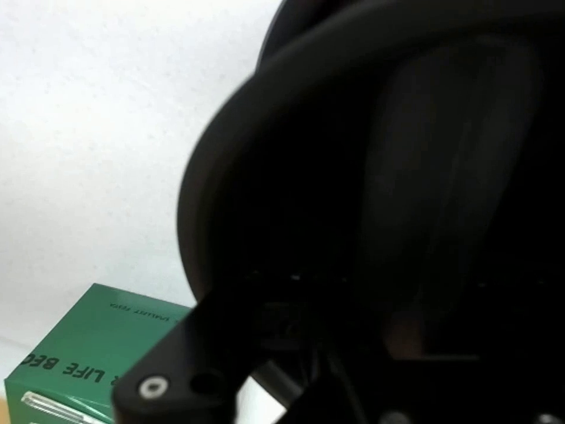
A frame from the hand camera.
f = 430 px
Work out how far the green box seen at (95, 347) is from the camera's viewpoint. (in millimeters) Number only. 341
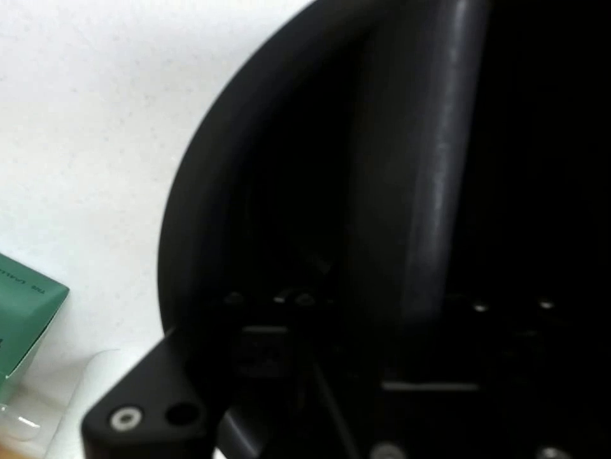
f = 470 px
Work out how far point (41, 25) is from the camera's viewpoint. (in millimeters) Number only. 320
